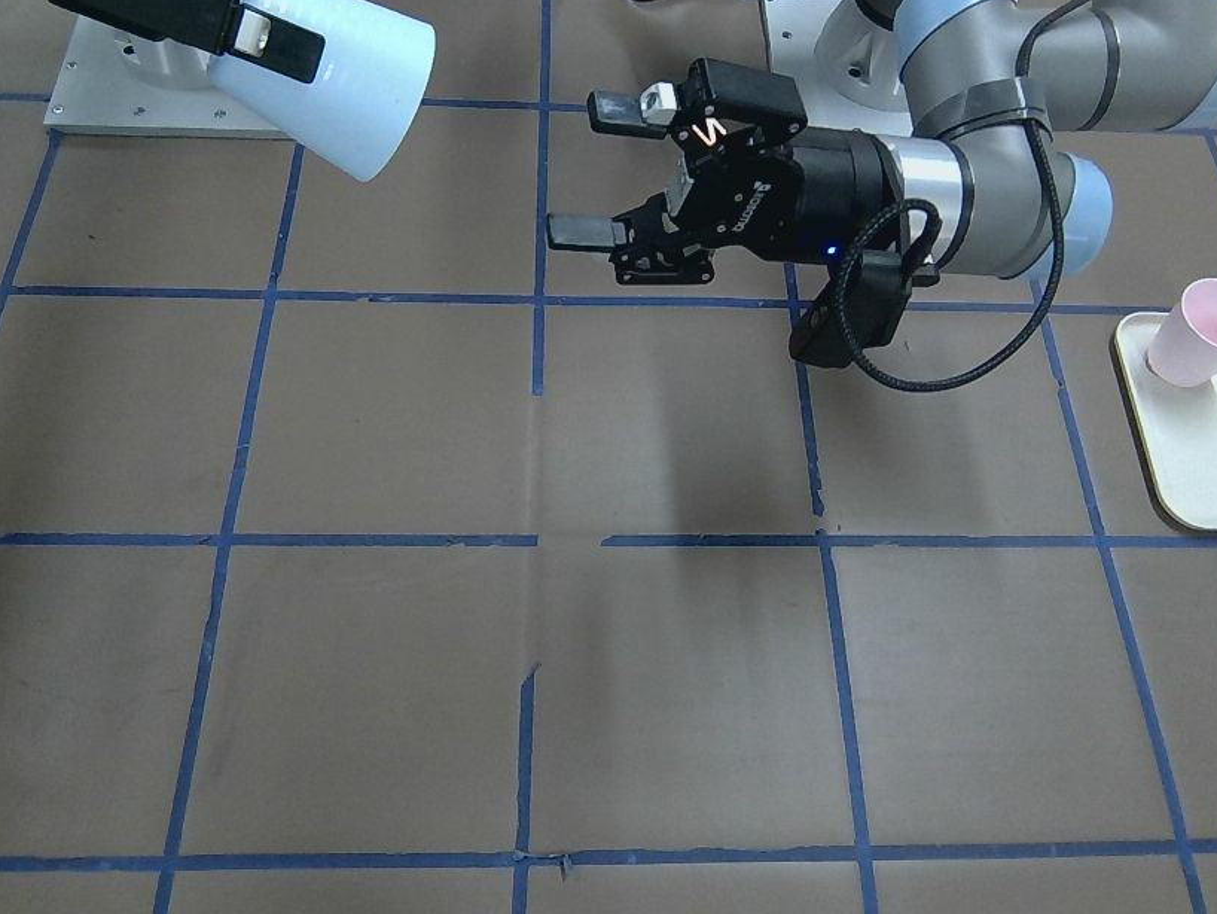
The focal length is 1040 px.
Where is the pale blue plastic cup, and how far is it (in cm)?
(371, 96), 47.7 cm
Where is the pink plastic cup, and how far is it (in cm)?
(1214, 322), 93.9 cm
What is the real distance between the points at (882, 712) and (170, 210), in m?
0.79
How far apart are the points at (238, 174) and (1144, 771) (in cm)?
95.8
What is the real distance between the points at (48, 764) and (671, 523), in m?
0.50
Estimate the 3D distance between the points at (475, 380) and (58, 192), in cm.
45.9
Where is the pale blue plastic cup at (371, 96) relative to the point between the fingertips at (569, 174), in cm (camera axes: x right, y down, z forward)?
-8.8, -2.3, -6.5
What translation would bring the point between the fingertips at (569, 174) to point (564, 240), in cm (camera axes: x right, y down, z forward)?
-0.4, 2.9, 3.4
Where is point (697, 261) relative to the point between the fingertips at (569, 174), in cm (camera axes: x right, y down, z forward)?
7.2, 3.6, 7.2
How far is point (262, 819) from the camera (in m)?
0.74
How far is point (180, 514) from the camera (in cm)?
85.0
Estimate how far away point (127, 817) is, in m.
0.74
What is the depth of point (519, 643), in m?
0.81
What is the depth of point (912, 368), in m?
0.95
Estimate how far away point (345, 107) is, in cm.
47.5
